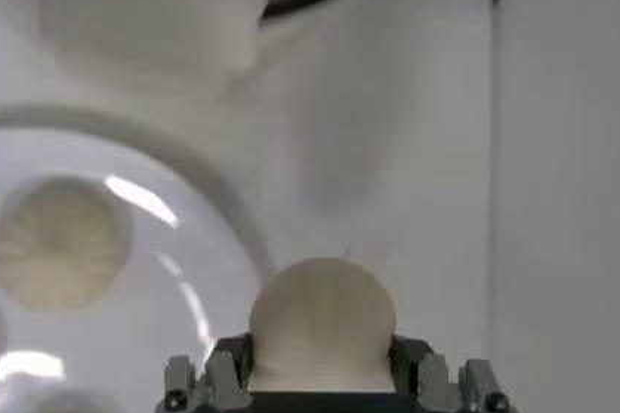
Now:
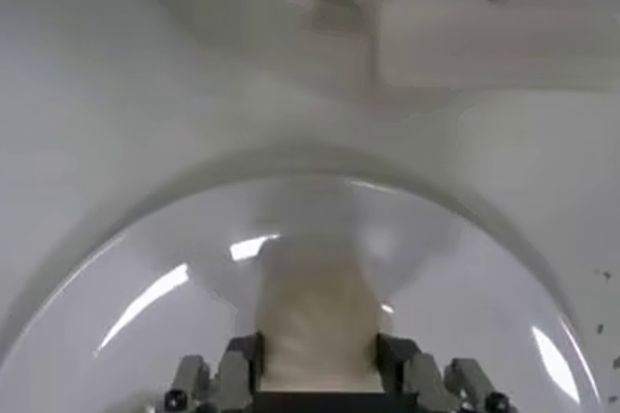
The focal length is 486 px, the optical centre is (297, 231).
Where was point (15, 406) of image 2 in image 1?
out of view
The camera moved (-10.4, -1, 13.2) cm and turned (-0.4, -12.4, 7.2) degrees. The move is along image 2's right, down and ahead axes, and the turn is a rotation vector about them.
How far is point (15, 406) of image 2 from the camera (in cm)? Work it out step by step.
Match in image 1: out of view, so can't triangulate
Estimated depth ≈ 22.0 cm
